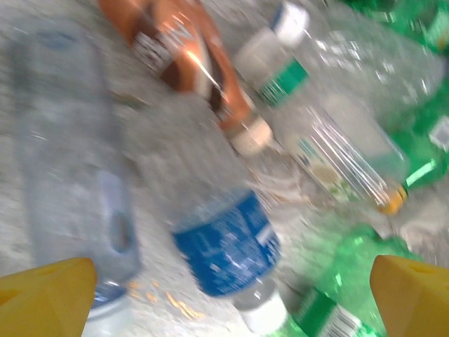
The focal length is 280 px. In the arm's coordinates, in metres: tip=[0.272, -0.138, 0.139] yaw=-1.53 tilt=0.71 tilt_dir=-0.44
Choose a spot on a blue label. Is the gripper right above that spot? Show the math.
Blue label: at (221, 246)
Spot straight below the gripper: (185, 248)
Error right in the image ≈ 0.019 m
Error up in the image ≈ 0.002 m
Image right, in the arm's axes = (cos(yaw), sin(yaw)) = (cos(-1.53), sin(-1.53)) = (0.041, -0.999)
Image up, in the arm's axes = (-sin(yaw), cos(yaw)) = (0.999, 0.041)
Move = error right * image right + error up * image up = 0.019 * (0.041, -0.999) + 0.002 * (0.999, 0.041) = (0.003, -0.019) m
New position = tip + move = (0.272, -0.138) + (0.003, -0.019) = (0.275, -0.157) m
Length of the move = sqrt(0.003^2 + (-0.019)^2) = 0.019 m
Lined up (within 0.02 m)? 0.019 < 0.02, so yes
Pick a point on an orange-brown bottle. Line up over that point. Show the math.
Orange-brown bottle: at (186, 57)
Spot straight below the gripper: (185, 248)
Error right in the image ≈ -0.003 m
Error up in the image ≈ 0.119 m
Image right, in the arm's axes = (cos(yaw), sin(yaw)) = (cos(-1.53), sin(-1.53)) = (0.041, -0.999)
Image up, in the arm's axes = (-sin(yaw), cos(yaw)) = (0.999, 0.041)
Move = error right * image right + error up * image up = -0.003 * (0.041, -0.999) + 0.119 * (0.999, 0.041) = (0.119, 0.008) m
New position = tip + move = (0.272, -0.138) + (0.119, 0.008) = (0.391, -0.130) m
Length of the move = sqrt(0.119^2 + 0.008^2) = 0.119 m
Lined up before the move (within 0.02 m)? 0.119 >= 0.02, so no
